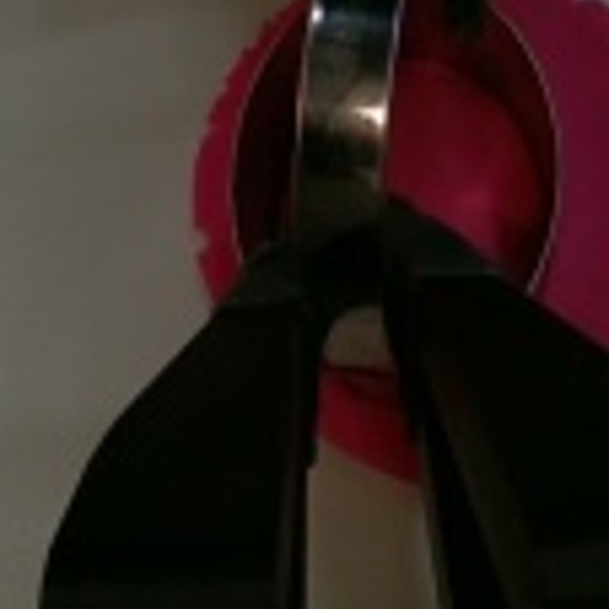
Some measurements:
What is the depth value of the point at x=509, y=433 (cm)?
Approx. 9.0 cm
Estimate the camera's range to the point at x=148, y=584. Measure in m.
Approx. 0.073 m
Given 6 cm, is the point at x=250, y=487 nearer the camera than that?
No
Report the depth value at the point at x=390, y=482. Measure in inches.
Approx. 5.7 in
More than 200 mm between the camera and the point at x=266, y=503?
No
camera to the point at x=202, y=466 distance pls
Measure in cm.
Approx. 8.7 cm
